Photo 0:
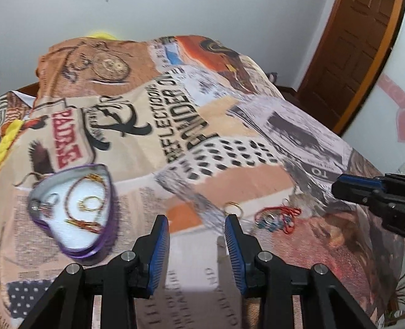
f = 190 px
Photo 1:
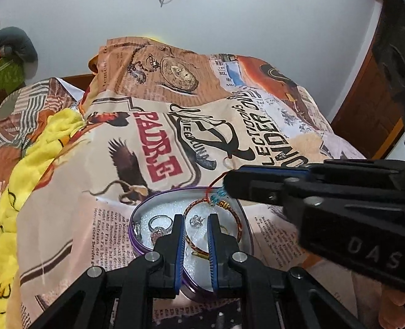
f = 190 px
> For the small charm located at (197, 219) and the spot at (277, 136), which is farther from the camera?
The spot at (277, 136)
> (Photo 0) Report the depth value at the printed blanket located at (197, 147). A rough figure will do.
0.22 metres
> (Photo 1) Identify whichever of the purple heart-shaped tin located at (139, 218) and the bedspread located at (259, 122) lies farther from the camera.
The bedspread
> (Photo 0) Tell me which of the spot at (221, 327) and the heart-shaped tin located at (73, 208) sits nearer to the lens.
The spot at (221, 327)
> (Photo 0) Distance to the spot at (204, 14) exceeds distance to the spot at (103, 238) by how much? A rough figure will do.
0.98 metres
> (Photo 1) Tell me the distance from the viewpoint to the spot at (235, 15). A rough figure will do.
1.05 metres
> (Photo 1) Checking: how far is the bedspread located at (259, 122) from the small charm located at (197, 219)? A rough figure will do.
0.24 metres
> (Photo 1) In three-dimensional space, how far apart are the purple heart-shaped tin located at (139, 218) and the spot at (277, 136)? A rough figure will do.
0.26 metres
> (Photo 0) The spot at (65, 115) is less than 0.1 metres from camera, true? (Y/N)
N
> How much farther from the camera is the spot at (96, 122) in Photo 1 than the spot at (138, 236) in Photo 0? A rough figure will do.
0.05 metres
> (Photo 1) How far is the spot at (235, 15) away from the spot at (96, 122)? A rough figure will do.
1.37 metres
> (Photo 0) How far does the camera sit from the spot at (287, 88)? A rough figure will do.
2.05 metres
